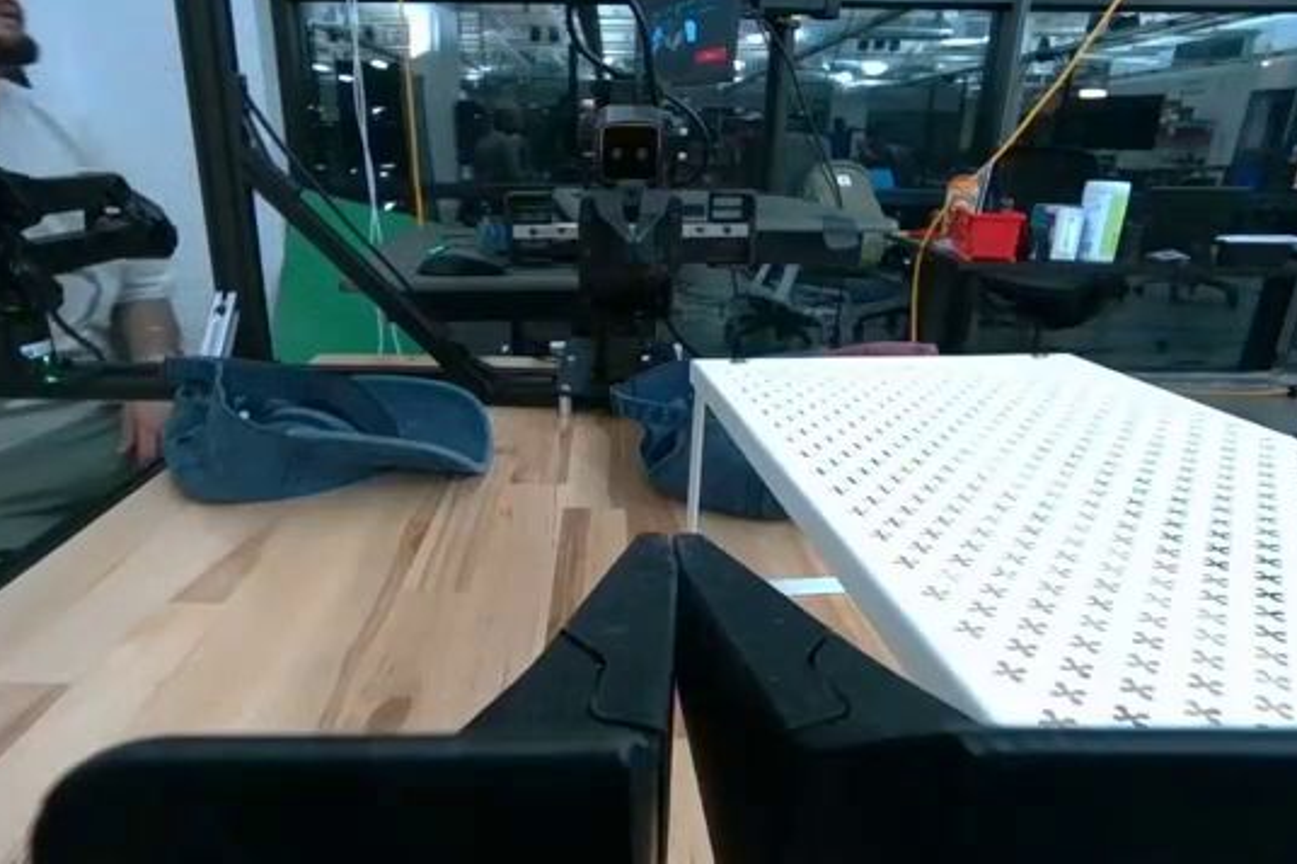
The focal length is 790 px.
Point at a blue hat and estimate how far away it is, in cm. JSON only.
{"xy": [281, 429], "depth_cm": 54.5}
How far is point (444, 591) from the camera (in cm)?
45.2
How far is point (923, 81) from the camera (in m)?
3.407
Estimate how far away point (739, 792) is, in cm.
7.2
